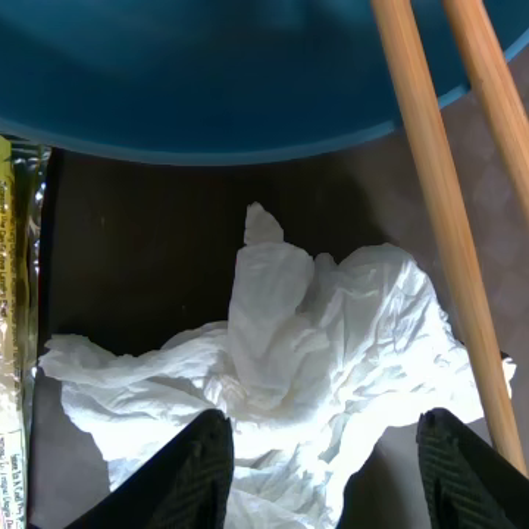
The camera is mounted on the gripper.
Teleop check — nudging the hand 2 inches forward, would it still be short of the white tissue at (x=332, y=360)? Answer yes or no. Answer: no
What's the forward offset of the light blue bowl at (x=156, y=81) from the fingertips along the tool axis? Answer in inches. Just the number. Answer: 2.5
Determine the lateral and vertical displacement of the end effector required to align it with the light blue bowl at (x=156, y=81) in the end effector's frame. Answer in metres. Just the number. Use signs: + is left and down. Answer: +0.043, -0.061
